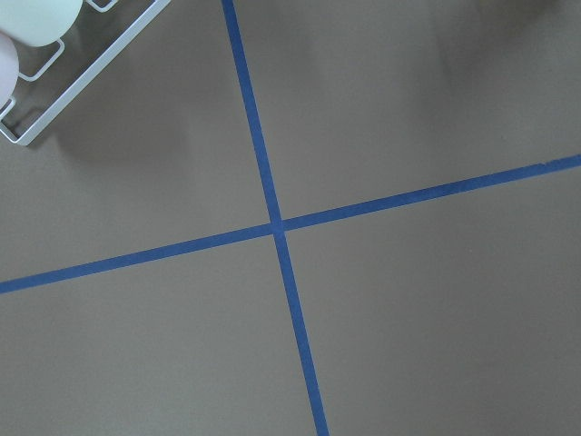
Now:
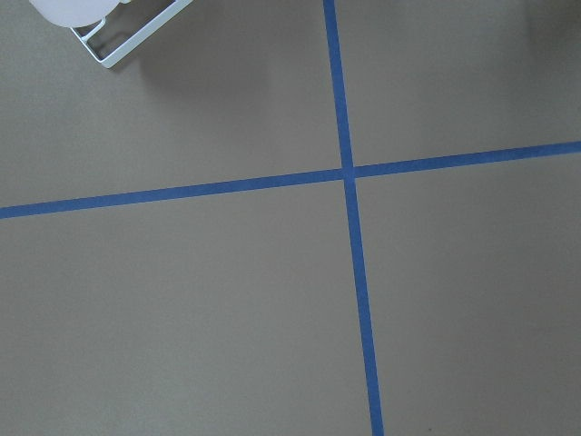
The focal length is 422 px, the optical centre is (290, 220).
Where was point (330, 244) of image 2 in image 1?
[267, 301]
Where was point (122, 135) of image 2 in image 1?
[46, 212]
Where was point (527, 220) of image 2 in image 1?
[461, 256]
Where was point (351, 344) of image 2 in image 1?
[298, 398]
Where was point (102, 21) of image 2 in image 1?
[12, 100]
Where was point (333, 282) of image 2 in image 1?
[274, 338]
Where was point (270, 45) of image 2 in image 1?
[186, 106]
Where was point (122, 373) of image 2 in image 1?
out of view
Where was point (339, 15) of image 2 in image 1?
[251, 69]
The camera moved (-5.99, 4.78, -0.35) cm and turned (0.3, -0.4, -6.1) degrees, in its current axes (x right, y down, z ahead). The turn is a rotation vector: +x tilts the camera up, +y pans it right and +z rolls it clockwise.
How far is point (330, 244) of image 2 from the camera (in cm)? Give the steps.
Match in image 1: (267, 301)
Lens distortion: small
With the camera's turn undone = (267, 301) rotated by (-0.3, 0.4, 6.1) degrees = (261, 301)
Shift in x = 261 − 330 = -69 px
Pixels from centre = 261 − 290 = -29 px
Depth = (focal length × move right − pixels from centre × move ahead) ÷ shift = (422 × (-5.99) − (-29) × (-0.35)) ÷ (-69) = (-2527.78 − 10.15) ÷ (-69) = -2537.93 ÷ (-69) = 36.8 cm
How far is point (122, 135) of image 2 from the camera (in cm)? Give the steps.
Match in image 1: (46, 212)
Lens distortion: small
With the camera's turn undone = (46, 212) rotated by (-0.3, 0.4, 6.1) degrees = (52, 189)
Shift in x = 52 − 122 = -70 px
Pixels from centre = 52 − 290 = -238 px
Depth = (focal length × move right − pixels from centre × move ahead) ÷ shift = (422 × (-5.99) − (-238) × (-0.35)) ÷ (-70) = (-2527.78 − 83.3) ÷ (-70) = -2611.08 ÷ (-70) = 37.3 cm
